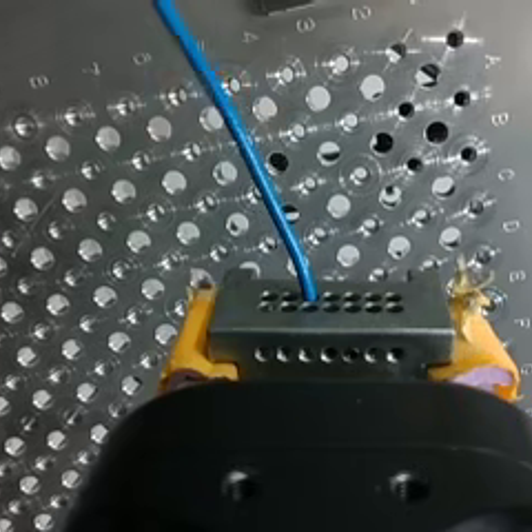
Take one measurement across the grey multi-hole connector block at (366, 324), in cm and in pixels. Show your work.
True size ~ 4.3 cm
Edges: (211, 324), (451, 324)
Apparent size = 451 - 211 = 240 px
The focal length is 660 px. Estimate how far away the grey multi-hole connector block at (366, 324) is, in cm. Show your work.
Depth = focal length * true size / apparent size = 660 * 4.3 / 240 = 11.8 cm
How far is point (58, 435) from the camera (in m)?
0.295
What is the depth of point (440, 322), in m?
0.118
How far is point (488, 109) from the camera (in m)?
0.243
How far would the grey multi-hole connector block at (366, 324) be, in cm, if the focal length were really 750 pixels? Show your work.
Depth = focal length * true size / apparent size = 750 * 4.3 / 240 = 13.4 cm
